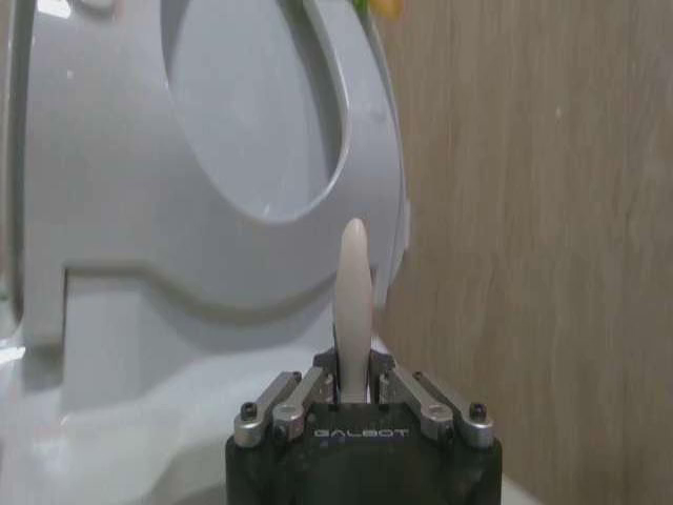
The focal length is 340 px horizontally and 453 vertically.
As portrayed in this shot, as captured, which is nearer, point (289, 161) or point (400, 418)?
point (400, 418)

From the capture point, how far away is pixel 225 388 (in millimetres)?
338

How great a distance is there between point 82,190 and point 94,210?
0.01 m

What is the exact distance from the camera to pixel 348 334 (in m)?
0.19

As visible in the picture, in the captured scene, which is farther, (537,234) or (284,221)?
(537,234)

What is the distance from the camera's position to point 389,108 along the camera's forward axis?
18.13 inches

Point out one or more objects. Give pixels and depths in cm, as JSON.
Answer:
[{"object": "lid", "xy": [126, 199], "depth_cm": 27.7}, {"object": "handle", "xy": [354, 301], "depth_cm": 19.0}]

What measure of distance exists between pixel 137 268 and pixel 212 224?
0.07 meters

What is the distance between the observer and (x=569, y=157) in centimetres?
56.7

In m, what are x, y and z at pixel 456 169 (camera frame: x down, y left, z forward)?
(-0.138, -0.248, 0.739)

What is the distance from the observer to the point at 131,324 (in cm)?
29.4

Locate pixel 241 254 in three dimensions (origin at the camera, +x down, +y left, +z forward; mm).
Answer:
(0, 102, 342)

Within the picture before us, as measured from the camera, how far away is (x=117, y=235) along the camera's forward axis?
0.28 metres

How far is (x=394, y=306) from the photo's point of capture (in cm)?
86.9

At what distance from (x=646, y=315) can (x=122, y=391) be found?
65.3cm

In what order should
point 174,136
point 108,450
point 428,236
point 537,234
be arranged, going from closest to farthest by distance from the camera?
1. point 108,450
2. point 174,136
3. point 537,234
4. point 428,236

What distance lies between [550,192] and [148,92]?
60.7 cm

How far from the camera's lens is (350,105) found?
1.362 ft
